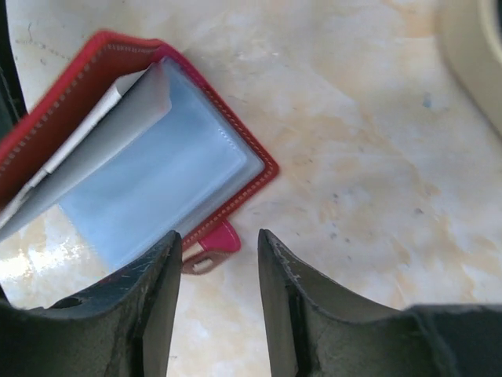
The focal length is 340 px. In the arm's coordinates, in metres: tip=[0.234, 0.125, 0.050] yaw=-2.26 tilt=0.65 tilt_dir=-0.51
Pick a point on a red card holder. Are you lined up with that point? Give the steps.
Red card holder: at (116, 55)
Where the gripper would land, going straight down: (229, 213)
Offset right in the picture ≈ -0.025 m
Offset up in the picture ≈ 0.070 m
Picture right, in the arm's axes = (cos(yaw), sin(yaw)) = (cos(-2.26), sin(-2.26)) = (-0.636, -0.772)
Picture up, in the arm's axes = (-sin(yaw), cos(yaw)) = (0.772, -0.636)
Move = offset right × picture right + offset up × picture up = -0.025 × (-0.636, -0.772) + 0.070 × (0.772, -0.636) = (0.070, -0.025) m
Target = tip + move = (0.234, 0.125) + (0.070, -0.025) = (0.304, 0.100) m
Distance to move = √(0.070² + (-0.025)²) = 0.074 m
Lined up (within 0.02 m)? 0.074 ≥ 0.02, so no
